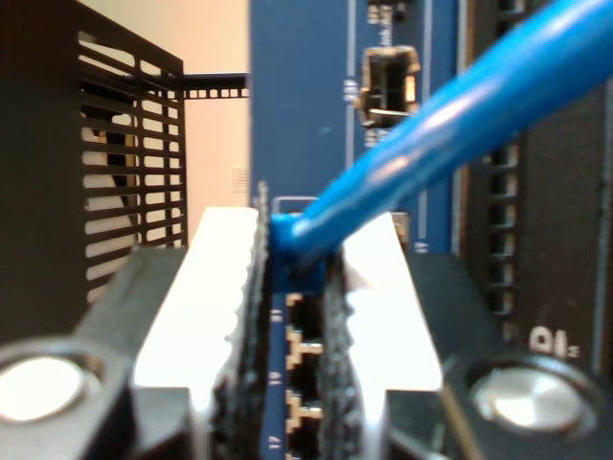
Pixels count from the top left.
Question: So how far is point (176, 73) from the blue switch at (306, 97)? Answer in millimeters. Roughly is fine.
Answer: Approx. 423 mm

Question: Kindly provide the distance between point (227, 251) and point (110, 218). Answer in millimeters. Roughly is fine.
Answer: Approx. 323 mm

Question: If I'm looking through this camera, how far away is the blue switch at (306, 97)? Answer in millimeters. Roughly is fine.
Answer: Approx. 122 mm

Question: Which is more close to camera, point (94, 239) or point (227, 251)?
Answer: Point (227, 251)

Question: Now find how far point (83, 249) is from point (94, 239). Answer in millimeters. Roughly is fine.
Answer: Approx. 13 mm

